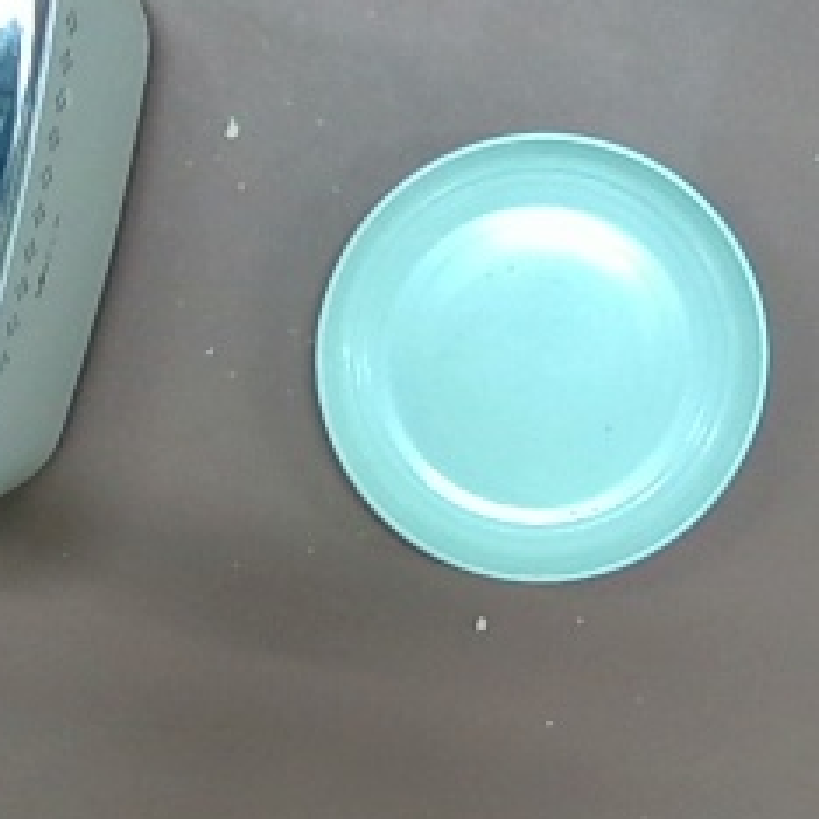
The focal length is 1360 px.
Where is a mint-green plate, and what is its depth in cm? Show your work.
Position in the image: (544, 355)
Edges: (320, 357), (768, 357)
Apparent size = 768 − 320 = 448 px
True size ≈ 19.8 cm
Distance = focal length × true size / apparent size = 1360 × 19.8 / 448 = 60.1 cm
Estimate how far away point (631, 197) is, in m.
0.599
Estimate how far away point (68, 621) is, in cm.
63.5
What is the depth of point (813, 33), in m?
0.604
